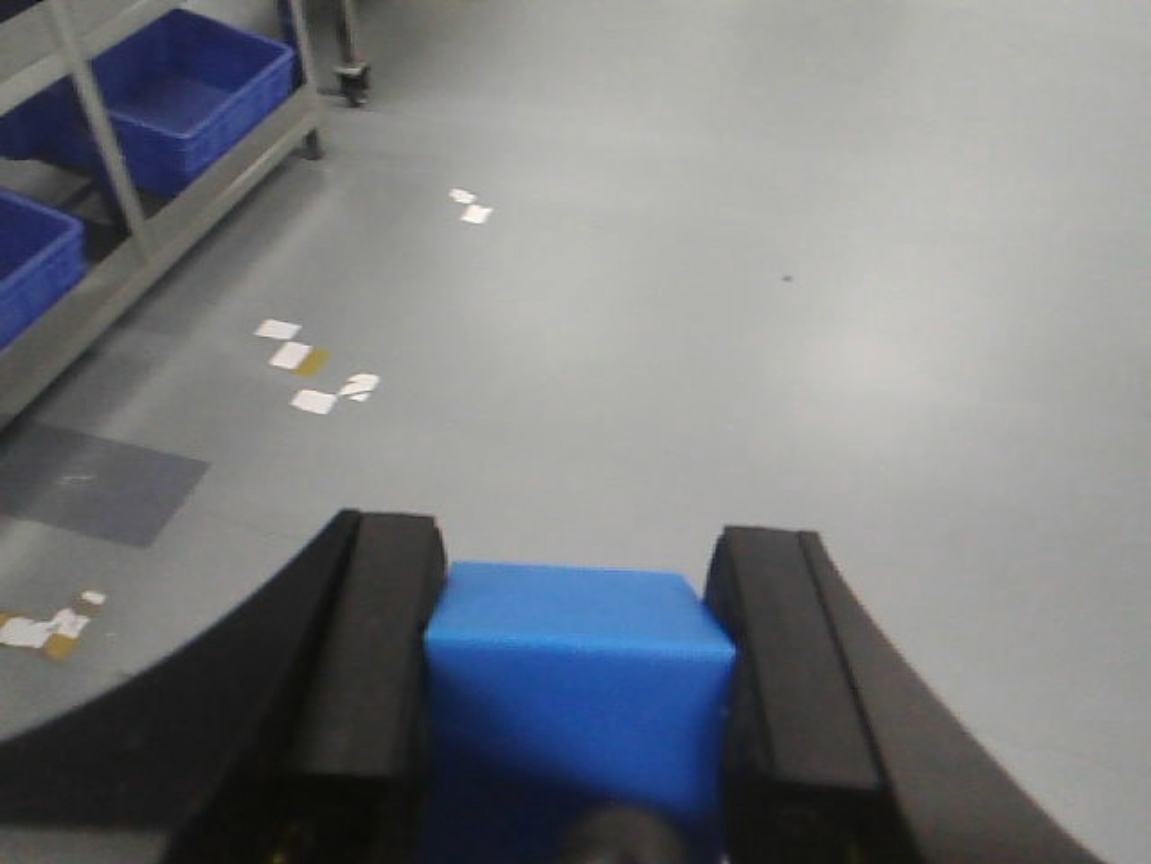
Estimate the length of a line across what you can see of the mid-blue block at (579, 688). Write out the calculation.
Physical span ≈ 3.2 cm
Opposite edges: (576, 825), (582, 569)
Span in the image = √((582 - 576)² + (825 - 569)²) = 256 px
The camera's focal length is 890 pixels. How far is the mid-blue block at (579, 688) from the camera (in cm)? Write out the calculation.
Distance from the camera = focal length × physical span / span in the image = 890 × 3.2 / 256 = 11.1 cm
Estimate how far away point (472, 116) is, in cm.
223.5
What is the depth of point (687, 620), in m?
0.110
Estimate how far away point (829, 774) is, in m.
0.078
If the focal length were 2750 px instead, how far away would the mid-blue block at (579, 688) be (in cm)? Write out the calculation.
Distance from the camera = focal length × physical span / span in the image = 2750 × 3.2 / 256 = 34.4 cm
